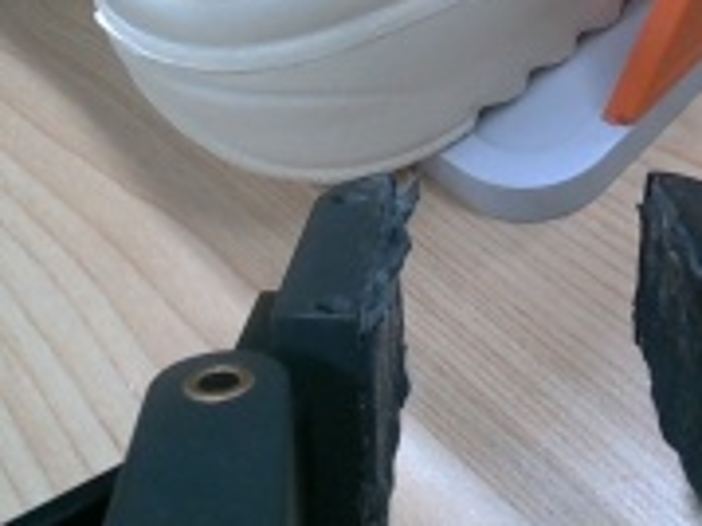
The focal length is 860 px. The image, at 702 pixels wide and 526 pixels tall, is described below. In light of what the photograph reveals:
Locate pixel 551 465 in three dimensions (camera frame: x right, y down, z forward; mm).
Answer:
(37, 37, 157)

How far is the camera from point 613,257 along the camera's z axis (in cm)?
17.6

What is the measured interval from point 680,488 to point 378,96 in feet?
0.298

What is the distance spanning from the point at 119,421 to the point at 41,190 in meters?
0.070

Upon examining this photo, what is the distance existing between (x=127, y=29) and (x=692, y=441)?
12.6cm

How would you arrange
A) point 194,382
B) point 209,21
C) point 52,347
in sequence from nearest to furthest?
point 194,382
point 209,21
point 52,347

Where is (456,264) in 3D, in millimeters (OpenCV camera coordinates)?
(23, 0, 184)

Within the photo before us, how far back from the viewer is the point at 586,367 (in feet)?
0.541

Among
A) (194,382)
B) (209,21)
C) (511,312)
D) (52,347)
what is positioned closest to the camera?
(194,382)

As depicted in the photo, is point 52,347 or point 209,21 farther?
point 52,347

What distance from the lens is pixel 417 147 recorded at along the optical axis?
0.582 ft

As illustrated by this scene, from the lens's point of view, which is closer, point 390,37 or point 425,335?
point 390,37

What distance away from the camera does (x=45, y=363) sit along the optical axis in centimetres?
19.5

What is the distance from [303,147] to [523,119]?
0.050 m

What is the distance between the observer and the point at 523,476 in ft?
0.516

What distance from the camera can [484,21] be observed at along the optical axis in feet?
0.531

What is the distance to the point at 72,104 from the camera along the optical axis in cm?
23.6

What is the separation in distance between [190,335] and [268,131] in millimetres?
50

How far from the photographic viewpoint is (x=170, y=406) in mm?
71

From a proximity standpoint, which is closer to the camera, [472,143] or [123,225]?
[472,143]

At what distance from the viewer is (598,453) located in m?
0.156

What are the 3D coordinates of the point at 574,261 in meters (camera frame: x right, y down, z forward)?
(0.048, 0.000, 0.177)

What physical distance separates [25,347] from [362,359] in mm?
142
